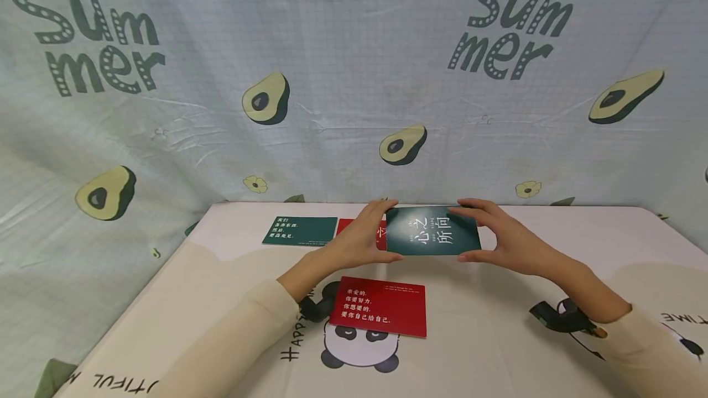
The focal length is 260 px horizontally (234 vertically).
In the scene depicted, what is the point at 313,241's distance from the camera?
0.538 metres

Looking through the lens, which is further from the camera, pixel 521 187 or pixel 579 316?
pixel 521 187

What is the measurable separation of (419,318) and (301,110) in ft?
1.447

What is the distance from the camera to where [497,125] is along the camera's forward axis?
0.496 m

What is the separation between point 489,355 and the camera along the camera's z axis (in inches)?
14.12

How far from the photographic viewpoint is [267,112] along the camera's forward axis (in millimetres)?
495

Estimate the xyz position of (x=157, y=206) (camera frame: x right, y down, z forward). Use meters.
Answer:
(-0.370, 0.015, 0.490)

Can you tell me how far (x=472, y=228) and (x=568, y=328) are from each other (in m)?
0.177

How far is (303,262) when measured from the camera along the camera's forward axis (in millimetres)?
367

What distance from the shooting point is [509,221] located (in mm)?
375

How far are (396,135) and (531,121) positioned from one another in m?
0.245

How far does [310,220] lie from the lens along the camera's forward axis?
58.7cm

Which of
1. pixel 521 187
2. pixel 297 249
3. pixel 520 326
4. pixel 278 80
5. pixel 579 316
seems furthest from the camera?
pixel 521 187

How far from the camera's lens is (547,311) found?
0.349m

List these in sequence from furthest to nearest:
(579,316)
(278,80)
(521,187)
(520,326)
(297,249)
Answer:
1. (521,187)
2. (297,249)
3. (278,80)
4. (520,326)
5. (579,316)

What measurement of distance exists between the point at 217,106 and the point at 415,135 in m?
0.373

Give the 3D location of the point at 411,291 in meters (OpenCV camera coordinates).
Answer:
(0.089, 0.169, 0.436)

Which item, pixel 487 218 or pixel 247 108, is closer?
pixel 487 218

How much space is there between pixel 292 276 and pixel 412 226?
20.5 centimetres

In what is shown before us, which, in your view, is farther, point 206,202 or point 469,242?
point 206,202

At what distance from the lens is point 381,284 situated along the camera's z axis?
449 millimetres

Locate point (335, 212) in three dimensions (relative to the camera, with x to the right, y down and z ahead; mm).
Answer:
(-49, 34, 602)

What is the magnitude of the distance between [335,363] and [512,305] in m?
0.286
